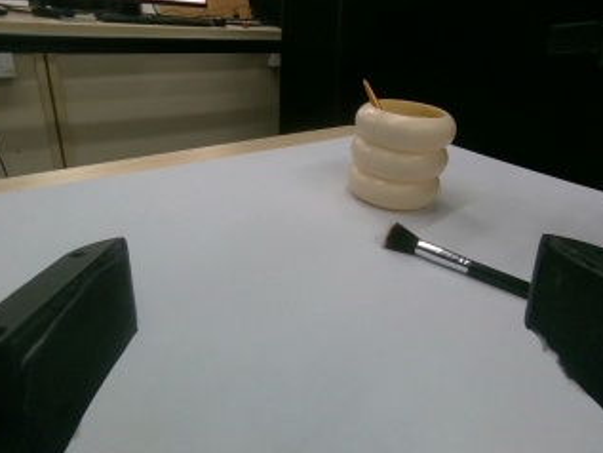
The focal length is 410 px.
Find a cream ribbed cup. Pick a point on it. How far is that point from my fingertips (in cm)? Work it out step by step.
Where the fingertips would meet: pixel (326, 248), depth ≈ 11.2 cm
Cream ribbed cup: pixel (408, 130), depth ≈ 39.0 cm
Forward = object depth - fingertip depth = 39.0 - 11.2 = 27.8 cm
Right of the fingertips ≈ 10.4 cm
Down from the fingertips ≈ -9.6 cm
Straight-line distance = √(forward² + right² + down²) = √(27.8² + 10.4² + (-9.6)²) = 31.2 cm
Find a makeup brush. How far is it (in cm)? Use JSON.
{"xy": [402, 240], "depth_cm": 35.9}
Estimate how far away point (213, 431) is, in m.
0.197
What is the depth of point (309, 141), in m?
0.687
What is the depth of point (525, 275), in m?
0.346
